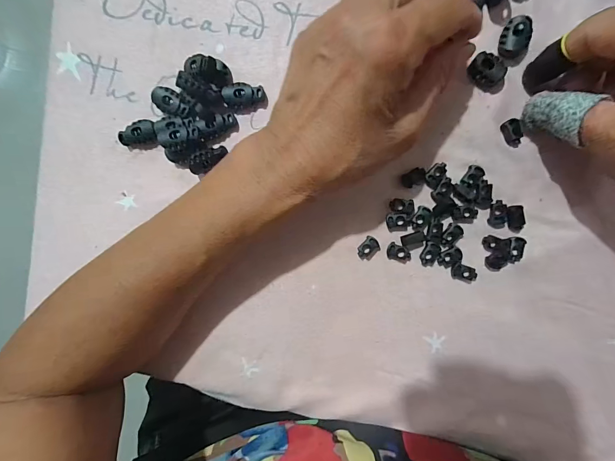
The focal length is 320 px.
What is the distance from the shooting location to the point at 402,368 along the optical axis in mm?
226

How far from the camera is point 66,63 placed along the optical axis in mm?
236

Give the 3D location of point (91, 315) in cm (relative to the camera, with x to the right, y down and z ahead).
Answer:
(-12.2, 4.8, 17.9)

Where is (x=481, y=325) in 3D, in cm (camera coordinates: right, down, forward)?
(11.9, 6.5, 21.7)

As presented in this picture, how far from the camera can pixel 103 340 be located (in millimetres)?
185

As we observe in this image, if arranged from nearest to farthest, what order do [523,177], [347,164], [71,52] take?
[347,164], [523,177], [71,52]

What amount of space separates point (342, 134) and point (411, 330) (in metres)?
0.15

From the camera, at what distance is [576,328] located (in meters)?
0.21

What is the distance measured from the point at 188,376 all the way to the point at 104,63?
244mm

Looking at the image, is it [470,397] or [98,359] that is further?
[470,397]

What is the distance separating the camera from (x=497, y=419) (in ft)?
0.72

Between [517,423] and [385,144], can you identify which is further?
[517,423]

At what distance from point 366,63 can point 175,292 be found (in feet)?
0.53

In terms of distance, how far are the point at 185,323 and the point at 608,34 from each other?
0.29 m

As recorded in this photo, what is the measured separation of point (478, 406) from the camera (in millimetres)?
220

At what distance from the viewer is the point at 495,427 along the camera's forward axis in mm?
219

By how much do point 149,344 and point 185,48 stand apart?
0.21 metres

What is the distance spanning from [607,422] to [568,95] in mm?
216

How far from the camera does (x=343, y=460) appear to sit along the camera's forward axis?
0.19 meters

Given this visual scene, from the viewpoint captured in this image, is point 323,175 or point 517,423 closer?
point 323,175

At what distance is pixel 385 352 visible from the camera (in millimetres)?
227

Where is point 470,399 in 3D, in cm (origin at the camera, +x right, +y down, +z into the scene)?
(11.3, 11.7, 22.1)

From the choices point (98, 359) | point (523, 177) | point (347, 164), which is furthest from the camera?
point (523, 177)
